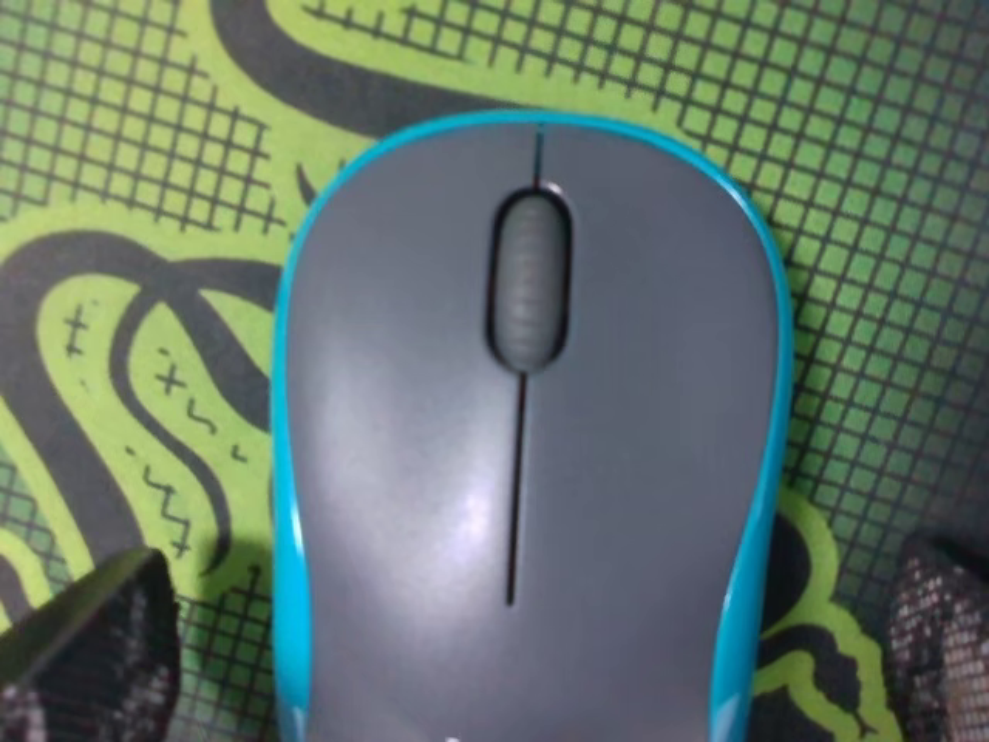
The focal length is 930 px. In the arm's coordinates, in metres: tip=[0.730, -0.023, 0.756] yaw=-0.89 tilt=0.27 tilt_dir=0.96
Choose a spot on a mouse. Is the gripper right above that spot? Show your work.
Mouse: pixel (526, 447)
Spot straight below the gripper: (527, 615)
Error right in the image ≈ 0.000 m
Error up in the image ≈ 0.026 m
Image right, in the arm's axes = (cos(yaw), sin(yaw)) = (cos(-0.89), sin(-0.89)) = (0.629, -0.777)
Image up, in the arm's axes = (-sin(yaw), cos(yaw)) = (0.777, 0.629)
Move = error right * image right + error up * image up = 0.000 * (0.629, -0.777) + 0.026 * (0.777, 0.629) = (0.020, 0.016) m
Goal = tip + move = (0.730, -0.023) + (0.020, 0.016) = (0.750, -0.007) m
Length of the move = sqrt(0.020^2 + 0.016^2) = 0.026 m
Lined up (within 0.02 m)? 0.026 >= 0.02, so no
